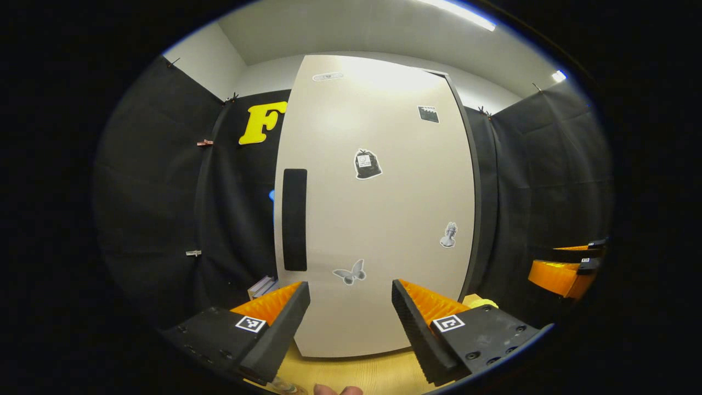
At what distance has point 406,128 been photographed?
302mm

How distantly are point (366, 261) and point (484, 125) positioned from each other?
1282mm

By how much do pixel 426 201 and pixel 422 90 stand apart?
293 millimetres

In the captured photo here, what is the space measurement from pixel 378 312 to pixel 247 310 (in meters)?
0.308

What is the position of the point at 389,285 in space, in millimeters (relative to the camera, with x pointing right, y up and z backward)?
(76, -184, -291)

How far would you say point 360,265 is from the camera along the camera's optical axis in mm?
294

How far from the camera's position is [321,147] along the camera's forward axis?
30.6 cm

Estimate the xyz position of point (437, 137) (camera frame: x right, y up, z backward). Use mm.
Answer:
(174, 141, -298)

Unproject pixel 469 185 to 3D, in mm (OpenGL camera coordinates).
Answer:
(239, 32, -292)

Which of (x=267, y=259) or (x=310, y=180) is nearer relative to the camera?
(x=310, y=180)

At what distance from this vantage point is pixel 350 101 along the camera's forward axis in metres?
0.312

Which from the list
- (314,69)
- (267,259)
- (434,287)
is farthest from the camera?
(267,259)

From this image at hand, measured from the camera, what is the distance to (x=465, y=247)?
0.286 metres

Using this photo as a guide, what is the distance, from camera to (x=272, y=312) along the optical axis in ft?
0.268

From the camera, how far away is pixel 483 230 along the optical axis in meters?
0.836

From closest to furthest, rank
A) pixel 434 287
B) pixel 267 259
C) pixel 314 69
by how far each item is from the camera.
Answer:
pixel 434 287
pixel 314 69
pixel 267 259

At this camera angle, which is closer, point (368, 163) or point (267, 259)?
point (368, 163)

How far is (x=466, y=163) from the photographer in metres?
0.293

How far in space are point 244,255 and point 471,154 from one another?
1050mm

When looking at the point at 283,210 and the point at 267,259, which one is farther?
the point at 267,259

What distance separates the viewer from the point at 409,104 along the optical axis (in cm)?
30.4

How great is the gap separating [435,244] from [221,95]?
5.353 ft

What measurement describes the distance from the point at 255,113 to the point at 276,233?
96.1 centimetres
